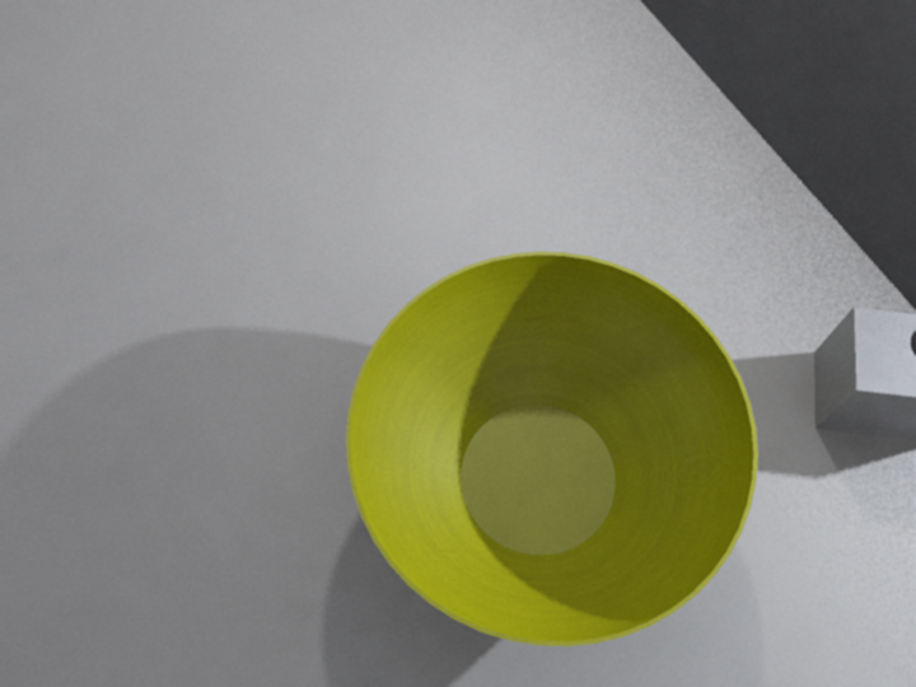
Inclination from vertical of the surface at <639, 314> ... 28°
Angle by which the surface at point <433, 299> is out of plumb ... 16°
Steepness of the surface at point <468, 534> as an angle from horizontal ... 46°
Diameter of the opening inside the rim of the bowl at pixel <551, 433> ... 0.199 m
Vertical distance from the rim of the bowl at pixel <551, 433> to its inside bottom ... 0.082 m
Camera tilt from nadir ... 23°
